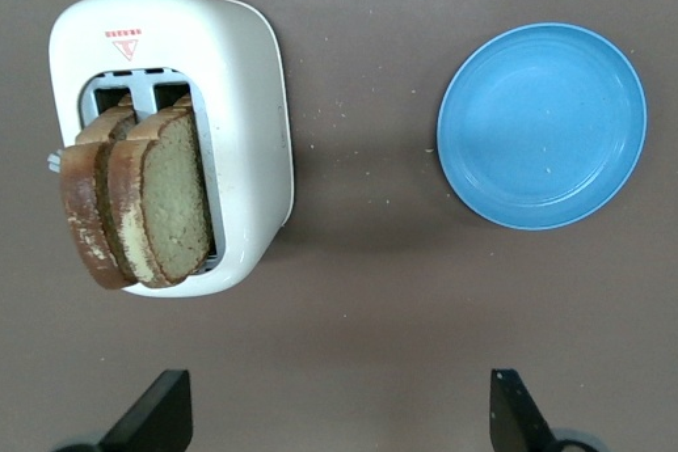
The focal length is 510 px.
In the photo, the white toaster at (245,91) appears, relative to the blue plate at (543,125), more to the left.
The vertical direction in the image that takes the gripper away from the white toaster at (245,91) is down.
